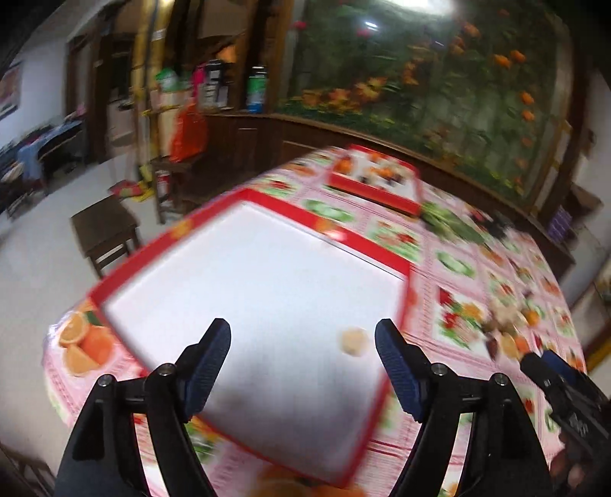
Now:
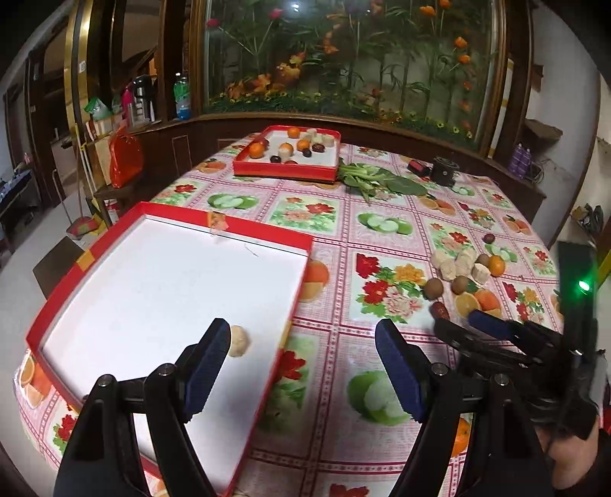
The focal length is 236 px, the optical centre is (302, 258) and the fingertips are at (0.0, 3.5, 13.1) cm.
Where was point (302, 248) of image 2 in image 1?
[400, 271]
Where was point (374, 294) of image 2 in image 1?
[449, 322]
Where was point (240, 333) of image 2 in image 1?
[361, 335]
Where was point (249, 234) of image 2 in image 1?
[358, 249]
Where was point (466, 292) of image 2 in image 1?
[509, 335]
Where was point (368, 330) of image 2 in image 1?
[445, 349]
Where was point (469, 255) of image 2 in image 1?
[516, 306]
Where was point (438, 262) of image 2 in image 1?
[493, 307]
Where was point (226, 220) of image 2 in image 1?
[339, 230]
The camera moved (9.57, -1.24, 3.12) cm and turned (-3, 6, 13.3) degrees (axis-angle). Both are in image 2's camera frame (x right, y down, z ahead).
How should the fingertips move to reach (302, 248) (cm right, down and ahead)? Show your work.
In image 1: (400, 271)
Lens distortion: too large to triangulate
Depth by eye: about 26.8 cm
Right of the camera = (x - centre x) * depth / focal length = (302 - 302) * 26.8 / 236 = 0.0 cm
Down from the camera = (y - centre y) * depth / focal length = (248 - 258) * 26.8 / 236 = -1.1 cm
Offset = (right, down, depth) - fingertips = (0.0, -1.1, 26.8) - (0.0, 3.5, 13.1) = (0.0, -4.6, 13.7) cm
Between the fingers? no
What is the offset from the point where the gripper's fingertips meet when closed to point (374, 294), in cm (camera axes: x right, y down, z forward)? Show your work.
In image 1: (449, 322)
Lens distortion: too large to triangulate
Depth by eye: about 23.9 cm
Right of the camera: about 7.6 cm
Down from the camera: about 3.8 cm
Offset = (right, down, depth) - fingertips = (7.6, 3.8, 23.9) - (0.0, 3.5, 13.1) = (7.6, 0.3, 10.8) cm
Between the fingers? no
